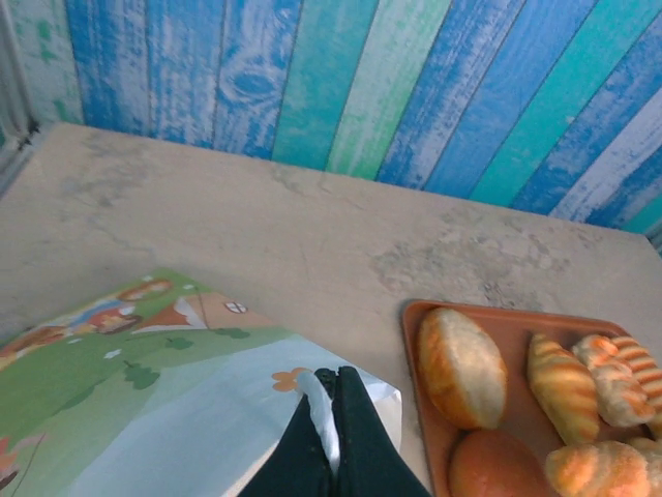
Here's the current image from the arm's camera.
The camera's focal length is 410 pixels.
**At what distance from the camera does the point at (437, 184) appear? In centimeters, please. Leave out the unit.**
74.4

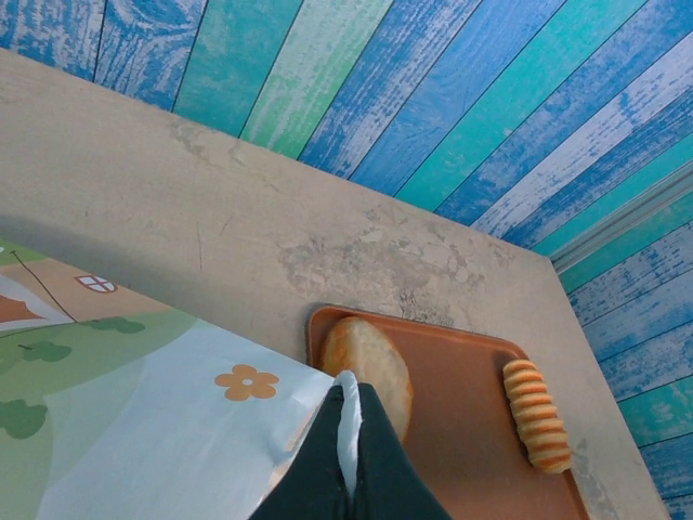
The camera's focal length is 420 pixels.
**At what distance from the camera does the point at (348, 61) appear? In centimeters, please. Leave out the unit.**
54.9

